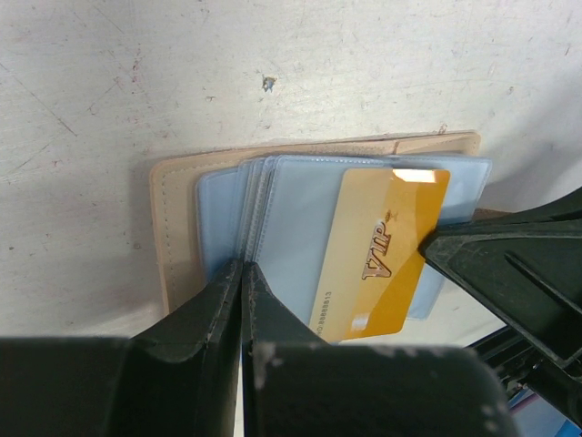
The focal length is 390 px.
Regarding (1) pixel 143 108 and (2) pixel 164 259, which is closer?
(1) pixel 143 108

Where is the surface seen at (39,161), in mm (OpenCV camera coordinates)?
(-69, -16, 101)

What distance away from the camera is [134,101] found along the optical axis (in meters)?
0.108

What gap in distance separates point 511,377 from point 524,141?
28.2 centimetres

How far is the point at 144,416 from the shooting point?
1.46 inches

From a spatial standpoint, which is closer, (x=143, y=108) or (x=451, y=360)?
(x=451, y=360)

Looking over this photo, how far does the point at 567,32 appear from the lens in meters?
0.198

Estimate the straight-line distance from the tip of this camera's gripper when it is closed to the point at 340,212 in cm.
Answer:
4.6

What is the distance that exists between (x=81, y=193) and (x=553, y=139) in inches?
9.89

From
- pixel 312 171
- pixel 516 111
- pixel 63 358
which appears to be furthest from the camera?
pixel 516 111

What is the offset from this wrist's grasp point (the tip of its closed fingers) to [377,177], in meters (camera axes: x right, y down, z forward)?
(0.053, -0.035, 0.013)

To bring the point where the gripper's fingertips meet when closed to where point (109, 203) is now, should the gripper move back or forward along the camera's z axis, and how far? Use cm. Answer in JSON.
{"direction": "back", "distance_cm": 3.1}

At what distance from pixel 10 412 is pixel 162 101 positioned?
99 mm

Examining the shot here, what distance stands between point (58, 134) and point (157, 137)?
0.027m

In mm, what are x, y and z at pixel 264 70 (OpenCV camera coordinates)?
(-9, -47, 125)

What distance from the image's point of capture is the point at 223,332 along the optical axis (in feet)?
0.267

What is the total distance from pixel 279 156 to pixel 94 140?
0.201 ft

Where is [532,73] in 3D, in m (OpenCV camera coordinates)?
(0.115, -0.070, 0.199)

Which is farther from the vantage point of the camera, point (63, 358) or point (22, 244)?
point (22, 244)

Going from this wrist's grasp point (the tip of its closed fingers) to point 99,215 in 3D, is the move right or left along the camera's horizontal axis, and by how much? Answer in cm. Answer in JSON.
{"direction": "left", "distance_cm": 4.1}

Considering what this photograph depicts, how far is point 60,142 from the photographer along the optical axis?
102mm

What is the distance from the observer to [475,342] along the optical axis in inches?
13.13

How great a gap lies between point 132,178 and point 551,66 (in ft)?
0.676

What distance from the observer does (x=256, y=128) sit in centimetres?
13.3

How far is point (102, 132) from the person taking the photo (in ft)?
0.351

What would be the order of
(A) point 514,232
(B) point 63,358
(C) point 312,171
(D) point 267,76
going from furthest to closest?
(A) point 514,232
(C) point 312,171
(D) point 267,76
(B) point 63,358

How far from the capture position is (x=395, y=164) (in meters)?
0.165
